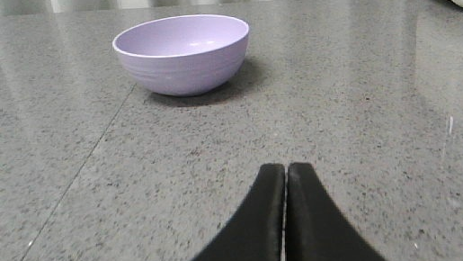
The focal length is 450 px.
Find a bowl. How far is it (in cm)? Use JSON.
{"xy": [166, 47], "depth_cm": 49.5}
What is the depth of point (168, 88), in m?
0.412
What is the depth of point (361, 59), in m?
0.508
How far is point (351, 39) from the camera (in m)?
0.579
